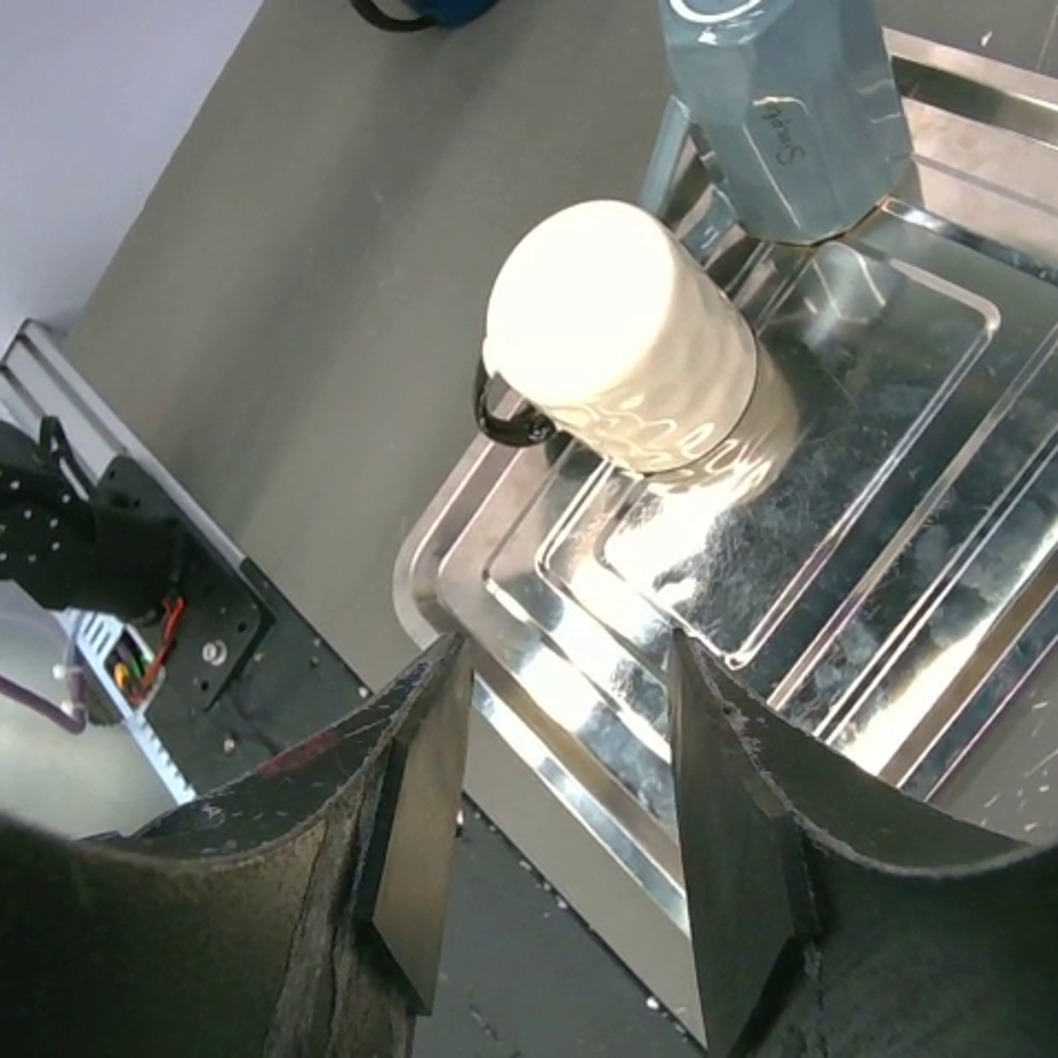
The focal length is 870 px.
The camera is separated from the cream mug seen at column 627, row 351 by 31 centimetres.
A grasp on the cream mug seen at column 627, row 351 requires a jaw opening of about 11 centimetres.
